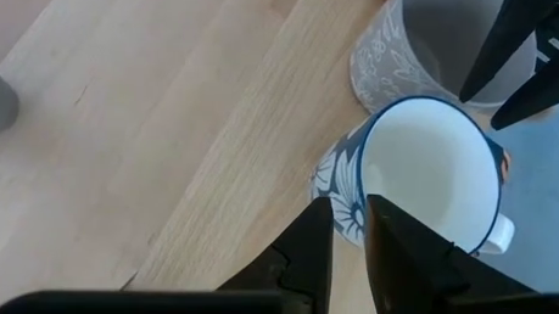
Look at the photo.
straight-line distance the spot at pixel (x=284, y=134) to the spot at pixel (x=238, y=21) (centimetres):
22.1
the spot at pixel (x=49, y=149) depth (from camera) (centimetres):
38.3
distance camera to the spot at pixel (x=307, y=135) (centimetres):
29.9
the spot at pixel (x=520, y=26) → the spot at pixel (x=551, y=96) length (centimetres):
3.8
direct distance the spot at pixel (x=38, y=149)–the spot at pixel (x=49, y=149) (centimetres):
0.9
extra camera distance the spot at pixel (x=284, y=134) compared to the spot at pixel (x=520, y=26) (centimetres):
12.9
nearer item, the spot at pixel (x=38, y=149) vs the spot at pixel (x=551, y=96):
spot at pixel (x=551, y=96)
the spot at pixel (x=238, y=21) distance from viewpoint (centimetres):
45.6
